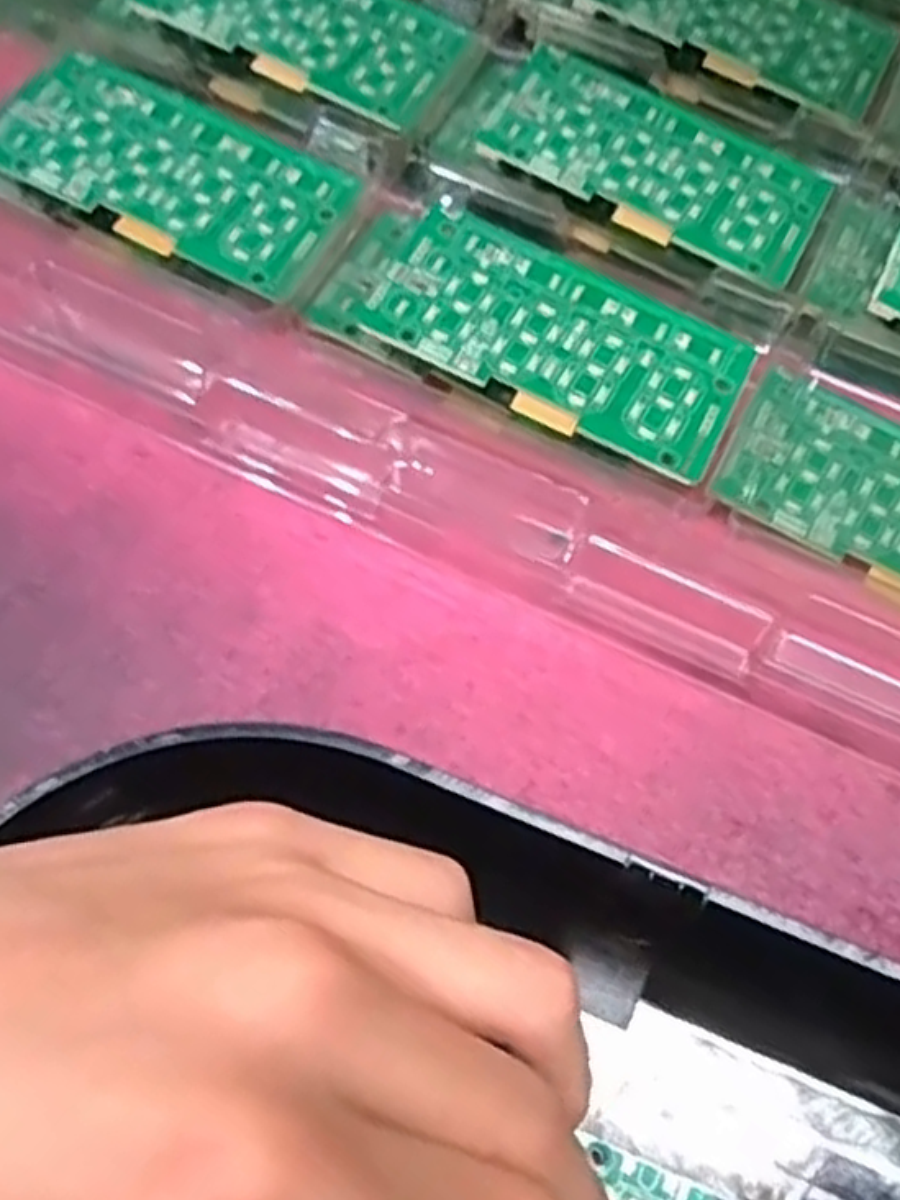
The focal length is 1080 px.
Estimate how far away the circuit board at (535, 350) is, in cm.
28.0
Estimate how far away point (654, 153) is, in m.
0.305
